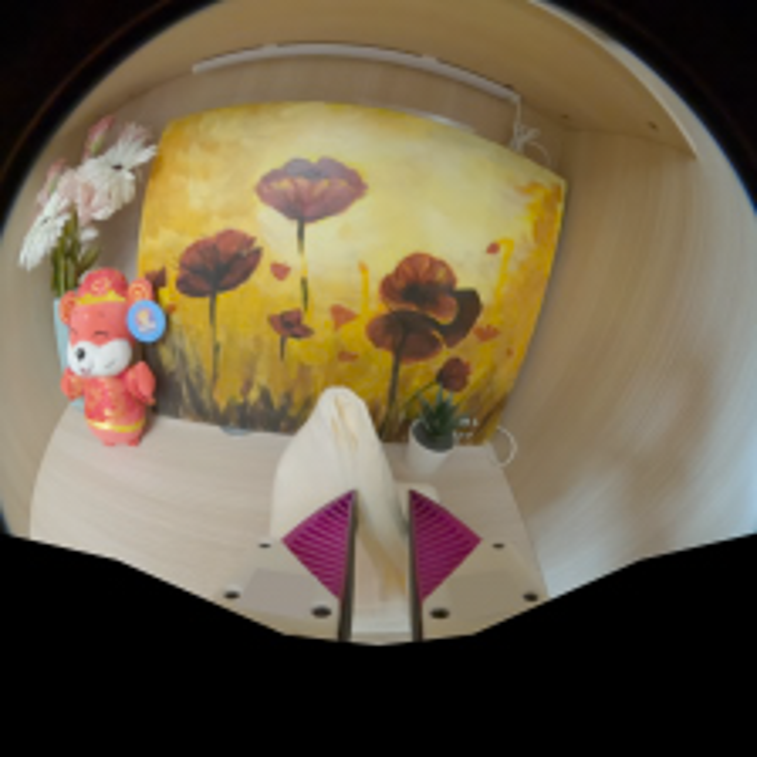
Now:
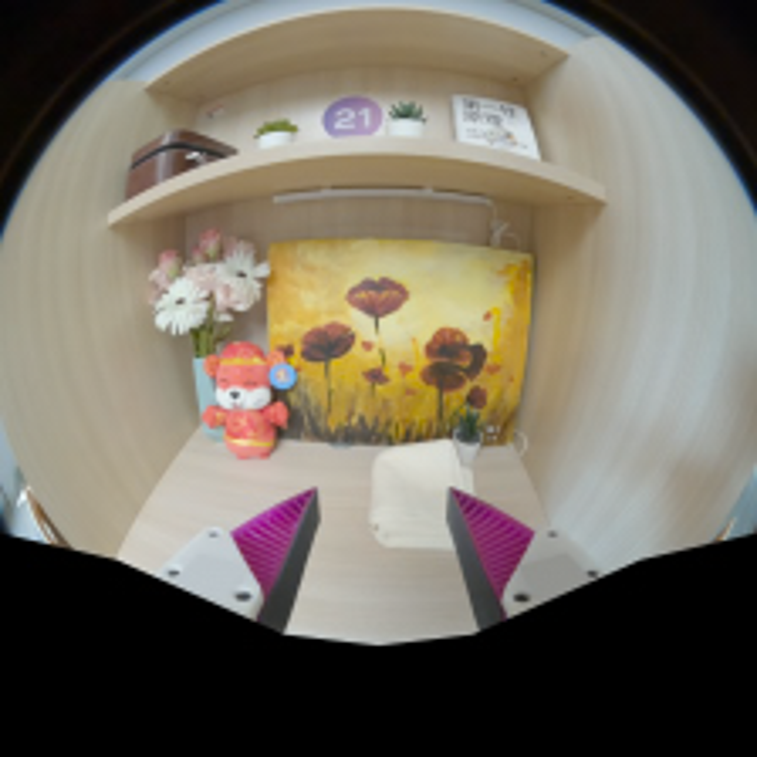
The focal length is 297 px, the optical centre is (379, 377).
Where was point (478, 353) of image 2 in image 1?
[468, 304]
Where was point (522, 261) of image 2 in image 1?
[553, 185]
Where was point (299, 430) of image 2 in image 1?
[176, 405]
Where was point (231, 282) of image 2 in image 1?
[95, 177]
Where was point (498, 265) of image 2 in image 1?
[520, 178]
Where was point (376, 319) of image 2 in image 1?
[301, 225]
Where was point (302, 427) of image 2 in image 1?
[180, 400]
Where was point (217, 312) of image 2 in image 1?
[81, 228]
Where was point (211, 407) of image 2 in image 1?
[66, 371]
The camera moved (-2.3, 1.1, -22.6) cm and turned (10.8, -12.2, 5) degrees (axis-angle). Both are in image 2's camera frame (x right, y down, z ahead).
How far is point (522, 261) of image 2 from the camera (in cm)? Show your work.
In image 1: (553, 185)
Lens distortion: too large to triangulate
Estimated depth ~ 46.3 cm
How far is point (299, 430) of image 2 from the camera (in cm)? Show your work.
In image 1: (176, 405)
Lens distortion: too large to triangulate
Estimated depth ~ 57.9 cm
